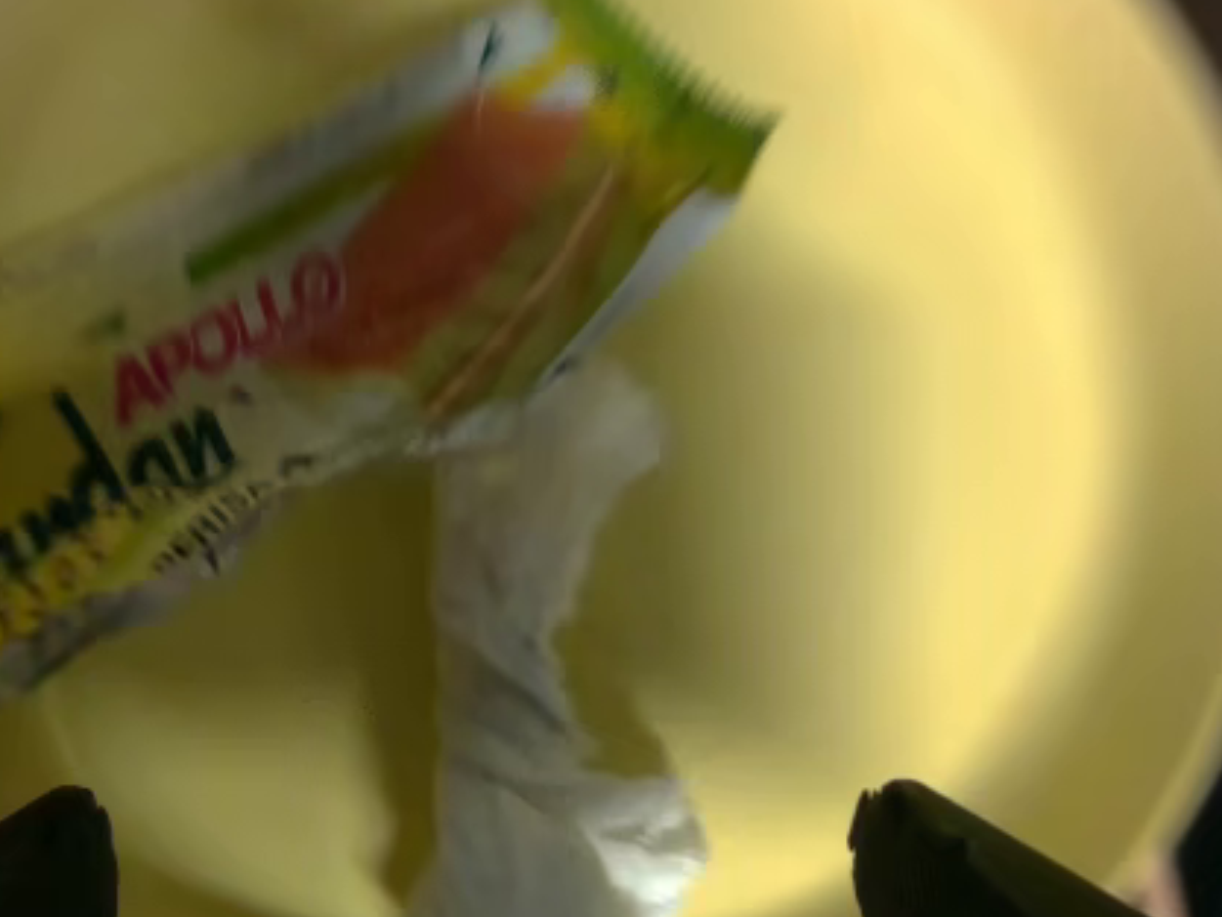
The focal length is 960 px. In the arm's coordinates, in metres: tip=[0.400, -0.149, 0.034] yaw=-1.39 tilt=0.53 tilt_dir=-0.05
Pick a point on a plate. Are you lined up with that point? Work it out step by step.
Plate: pixel (945, 552)
Going straight down, the gripper lands at: (442, 773)
Offset right in the image: about 0.074 m
Offset up in the image: about 0.029 m
Image right, in the arm's axes = (cos(yaw), sin(yaw)) = (cos(-1.39), sin(-1.39)) = (0.180, -0.984)
Image up, in the arm's axes = (-sin(yaw), cos(yaw)) = (0.984, 0.180)
Move = offset right * image right + offset up * image up = 0.074 * (0.180, -0.984) + 0.029 * (0.984, 0.180) = (0.042, -0.068) m
Goal = tip + move = (0.400, -0.149) + (0.042, -0.068) = (0.442, -0.217) m
Length of the move = sqrt(0.042^2 + (-0.068)^2) = 0.080 m
Lined up (within 0.02 m)? 0.080 >= 0.02, so no
